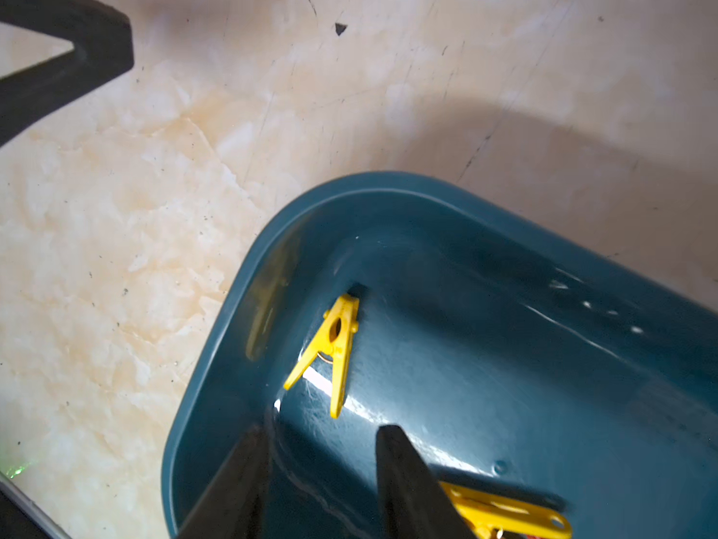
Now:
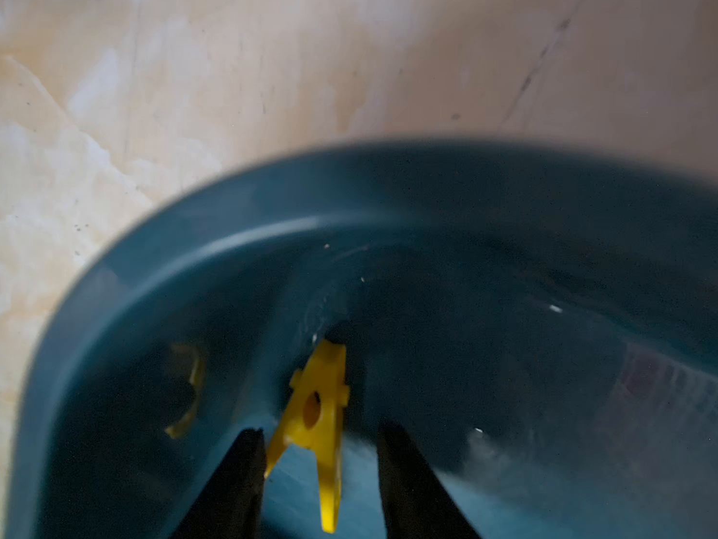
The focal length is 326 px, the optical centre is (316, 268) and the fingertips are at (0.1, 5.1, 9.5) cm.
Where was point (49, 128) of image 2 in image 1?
[202, 159]
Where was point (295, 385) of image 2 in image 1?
[326, 316]
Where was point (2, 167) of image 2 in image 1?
[166, 177]
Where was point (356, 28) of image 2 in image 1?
[385, 128]
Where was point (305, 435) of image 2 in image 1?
[329, 346]
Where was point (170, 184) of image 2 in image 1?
[269, 197]
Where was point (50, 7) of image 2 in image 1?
[219, 96]
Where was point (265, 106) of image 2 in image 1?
[331, 161]
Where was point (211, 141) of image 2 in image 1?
[297, 175]
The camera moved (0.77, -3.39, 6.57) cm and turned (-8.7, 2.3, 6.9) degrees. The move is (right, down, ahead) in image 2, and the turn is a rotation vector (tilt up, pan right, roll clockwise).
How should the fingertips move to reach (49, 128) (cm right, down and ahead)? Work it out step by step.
Match in image 1: (202, 159)
Lens distortion: small
Without the rotation = (202, 159) rotated by (8.7, -2.3, -6.9) degrees = (163, 115)
Shift in x = 163 - 49 = 114 px
Pixels from centre = 163 - 316 = -153 px
Depth = (focal length * move right - pixels from centre * move ahead) / shift = (326 * 0.77 - (-153) * 6.57) / 114 = (251.02 - (-1005.21)) / 114 = 1256.23 / 114 = 11.0 cm
Right of the camera ≈ -9.1 cm
Down from the camera ≈ -4.5 cm
From the fingertips = (right, down, depth) - fingertips = (-9.1, -4.5, 11.0) - (0.1, 5.1, 9.5) = (-9.2, -9.6, 1.5) cm
Is that point where the fingertips would close? no
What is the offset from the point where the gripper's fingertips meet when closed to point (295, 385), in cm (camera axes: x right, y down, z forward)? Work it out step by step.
Match in image 1: (326, 316)
Lens distortion: small
Without the rotation = (326, 316) rotated by (8.7, -2.3, -6.9) degrees = (316, 266)
Shift in y = 266 - 385 = -119 px
Pixels from centre = 266 - 268 = -2 px
Depth = (focal length * move down - pixels from centre * move ahead) / shift = (326 * (-3.39) - (-2) * 6.57) / (-119) = (-1105.14 - (-13.14)) / (-119) = -1092 / (-119) = 9.2 cm
Right of the camera ≈ -0.6 cm
Down from the camera ≈ 3.1 cm
From the fingertips = (right, down, depth) - fingertips = (-0.6, 3.1, 9.2) - (0.1, 5.1, 9.5) = (-0.7, -2.0, -0.3) cm
Is that point where the fingertips would close? no
